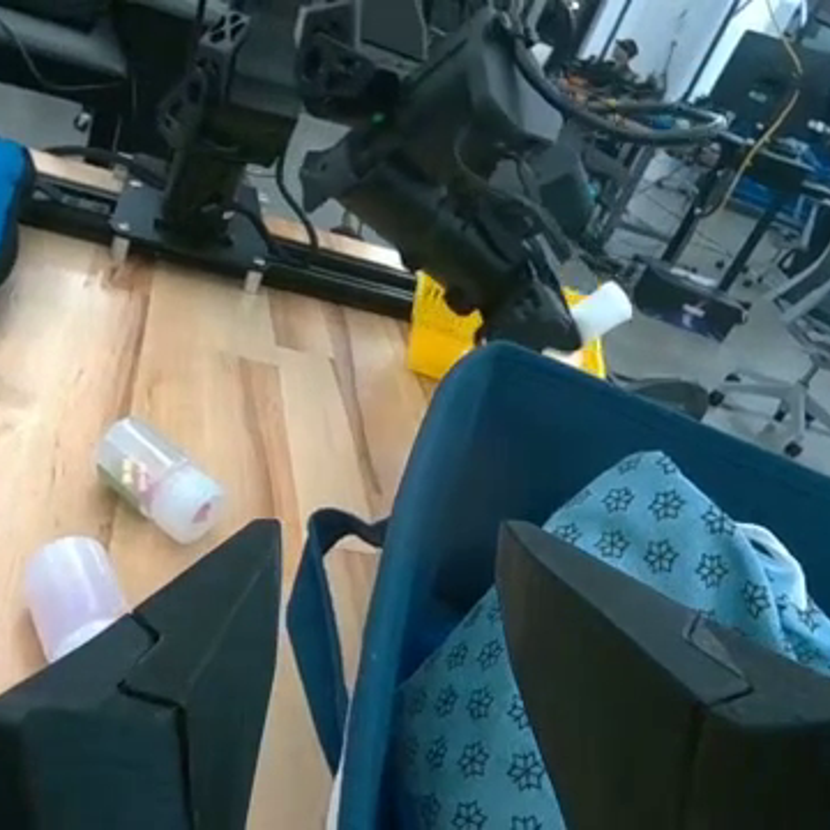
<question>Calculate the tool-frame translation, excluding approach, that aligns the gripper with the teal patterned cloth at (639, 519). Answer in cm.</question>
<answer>right: 8.0cm and down: 5.0cm</answer>
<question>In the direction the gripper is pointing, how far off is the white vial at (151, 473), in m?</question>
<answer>~0.217m</answer>
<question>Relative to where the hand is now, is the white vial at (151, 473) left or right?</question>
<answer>left</answer>
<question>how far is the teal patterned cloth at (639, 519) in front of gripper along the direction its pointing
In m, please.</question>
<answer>~0.102m</answer>
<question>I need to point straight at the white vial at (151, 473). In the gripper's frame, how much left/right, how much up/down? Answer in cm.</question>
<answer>left: 9.5cm and down: 8.8cm</answer>
